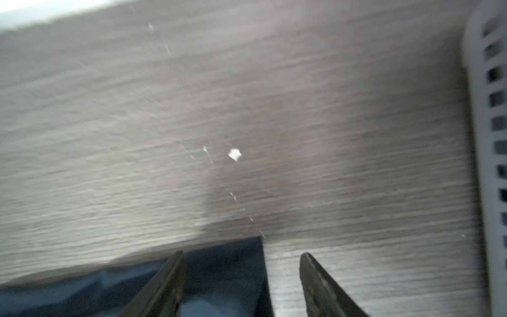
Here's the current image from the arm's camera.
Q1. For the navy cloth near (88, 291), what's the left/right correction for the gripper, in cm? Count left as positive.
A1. 10.8

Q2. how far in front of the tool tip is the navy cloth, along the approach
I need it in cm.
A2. 1.1

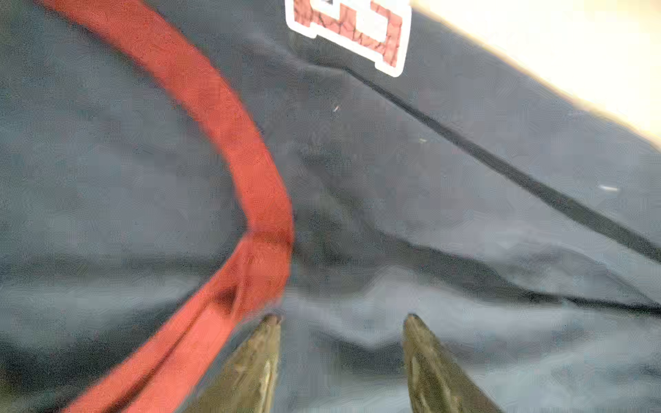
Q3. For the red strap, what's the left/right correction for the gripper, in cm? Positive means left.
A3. 7.4

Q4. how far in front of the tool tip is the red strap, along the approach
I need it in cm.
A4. 1.2

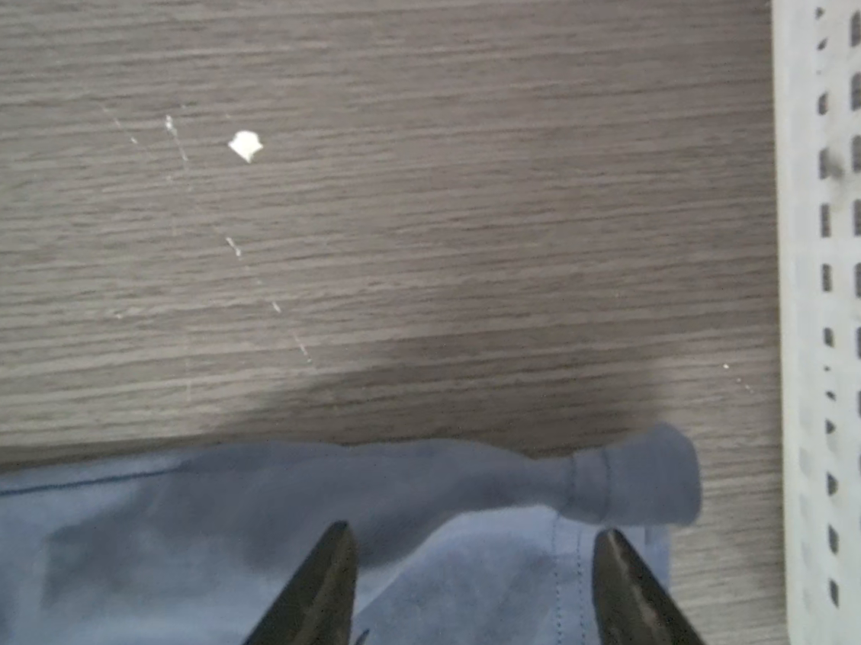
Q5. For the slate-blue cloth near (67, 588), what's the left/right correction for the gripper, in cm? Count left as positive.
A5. 9.9

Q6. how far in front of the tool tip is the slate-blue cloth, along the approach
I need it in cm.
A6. 1.6

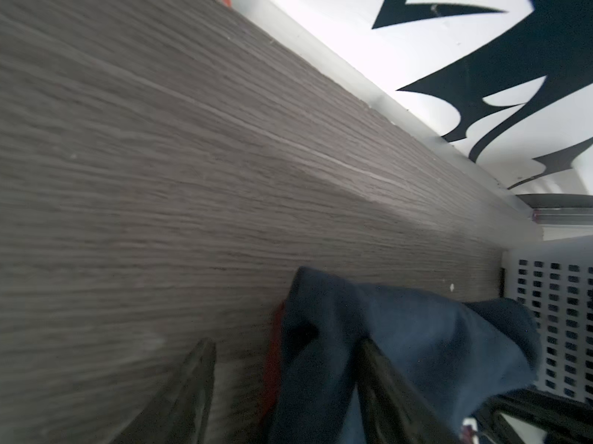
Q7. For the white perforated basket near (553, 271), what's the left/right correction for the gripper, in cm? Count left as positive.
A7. -29.6

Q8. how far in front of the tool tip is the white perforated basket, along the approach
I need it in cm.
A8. 14.9

